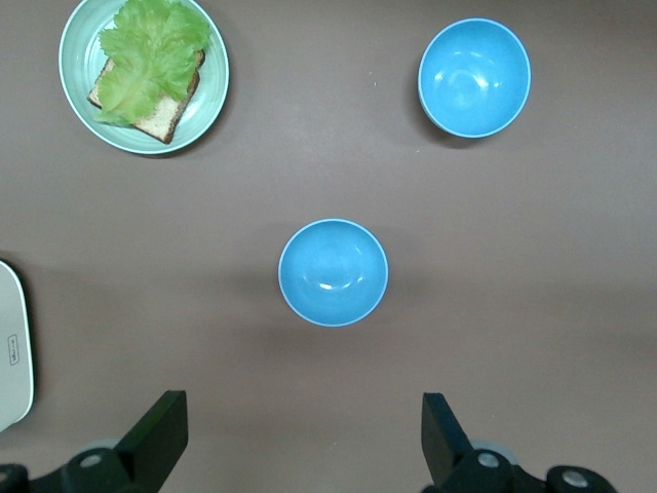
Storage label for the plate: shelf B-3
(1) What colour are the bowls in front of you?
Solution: The bowls are blue.
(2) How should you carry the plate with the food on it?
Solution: Grip it firmly by the rim and keep it level so the bread and lettuce don't slide off.
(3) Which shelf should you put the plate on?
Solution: The plate should go on shelf B-3.
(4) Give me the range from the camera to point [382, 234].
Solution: Approximately 21.0 inches.
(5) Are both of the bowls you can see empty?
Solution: Yes, both bowls are empty.
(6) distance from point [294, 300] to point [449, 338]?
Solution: Approximately 8.9 inches.
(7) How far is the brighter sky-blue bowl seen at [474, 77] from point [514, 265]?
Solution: Approximately 10.0 inches.
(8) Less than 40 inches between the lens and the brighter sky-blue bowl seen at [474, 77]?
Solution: Yes.
